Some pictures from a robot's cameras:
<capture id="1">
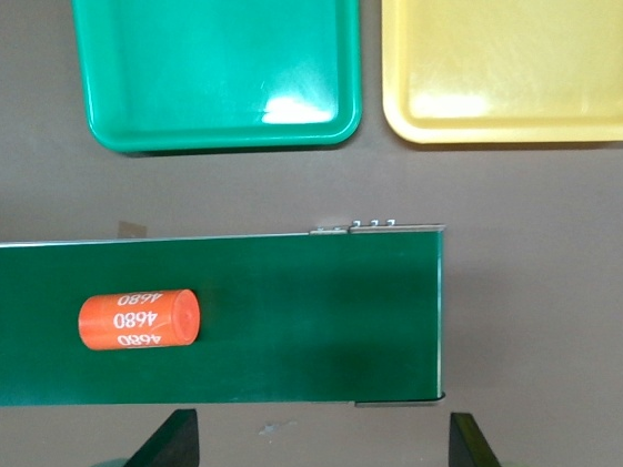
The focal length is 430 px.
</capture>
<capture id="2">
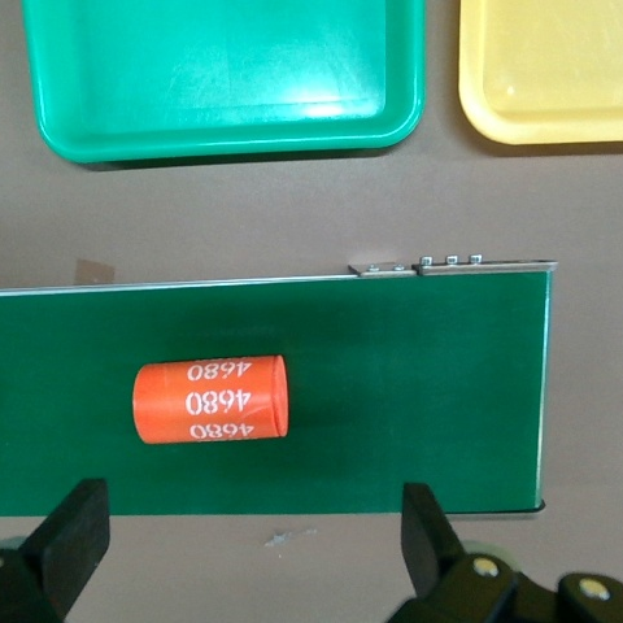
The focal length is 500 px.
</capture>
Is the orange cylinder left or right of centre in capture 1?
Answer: Left.
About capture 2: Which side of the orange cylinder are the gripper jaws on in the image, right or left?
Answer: Right.
